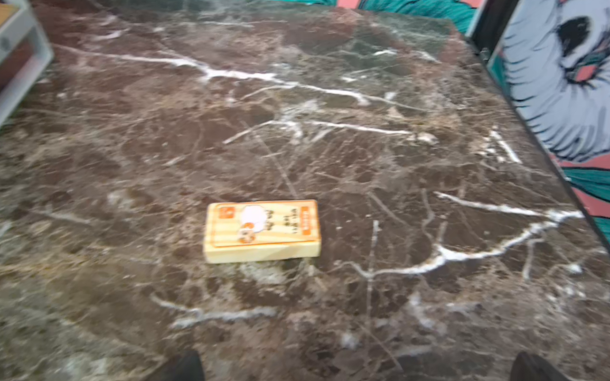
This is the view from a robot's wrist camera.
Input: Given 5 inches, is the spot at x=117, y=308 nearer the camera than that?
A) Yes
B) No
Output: B) No
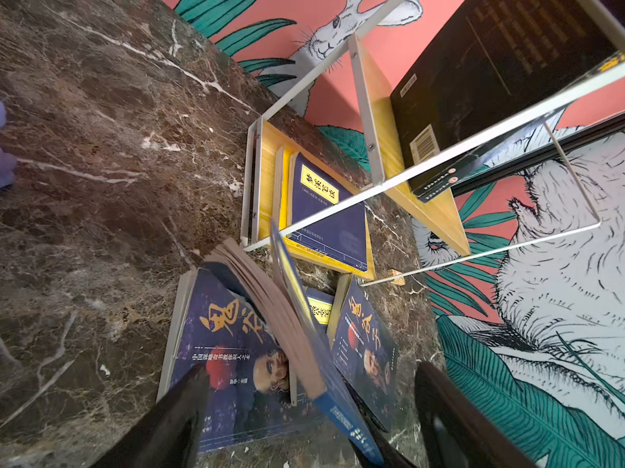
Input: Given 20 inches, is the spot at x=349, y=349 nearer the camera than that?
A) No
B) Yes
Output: B) Yes
